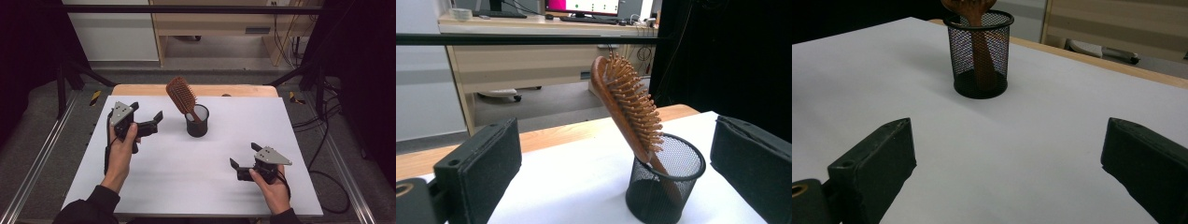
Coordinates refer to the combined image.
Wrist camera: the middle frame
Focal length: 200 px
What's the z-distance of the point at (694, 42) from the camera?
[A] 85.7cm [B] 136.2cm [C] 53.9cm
B
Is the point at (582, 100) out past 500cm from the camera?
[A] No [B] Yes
A
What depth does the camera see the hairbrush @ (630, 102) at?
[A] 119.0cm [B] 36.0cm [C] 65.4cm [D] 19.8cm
D
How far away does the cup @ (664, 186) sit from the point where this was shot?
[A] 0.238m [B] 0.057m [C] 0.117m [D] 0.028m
A
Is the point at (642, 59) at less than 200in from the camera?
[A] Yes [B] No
A
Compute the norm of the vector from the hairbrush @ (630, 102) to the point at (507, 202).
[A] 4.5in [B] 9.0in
B
